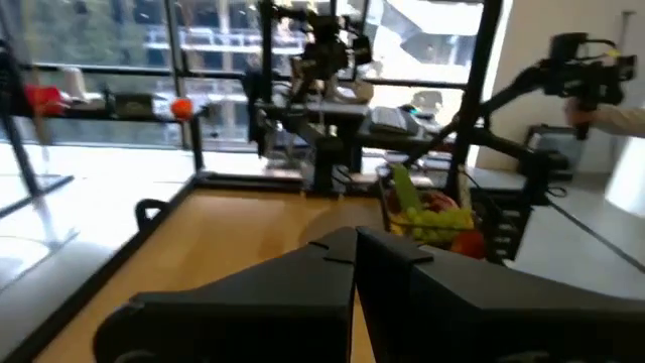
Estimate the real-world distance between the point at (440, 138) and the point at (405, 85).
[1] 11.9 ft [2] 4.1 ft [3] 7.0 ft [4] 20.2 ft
[3]
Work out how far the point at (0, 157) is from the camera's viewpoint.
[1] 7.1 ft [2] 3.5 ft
[1]
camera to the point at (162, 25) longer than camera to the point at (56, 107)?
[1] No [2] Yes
[2]
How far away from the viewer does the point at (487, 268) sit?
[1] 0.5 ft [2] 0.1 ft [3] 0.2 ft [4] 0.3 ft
[3]
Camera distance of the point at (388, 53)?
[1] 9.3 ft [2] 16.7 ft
[1]
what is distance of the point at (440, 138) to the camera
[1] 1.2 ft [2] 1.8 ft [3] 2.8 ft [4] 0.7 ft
[3]
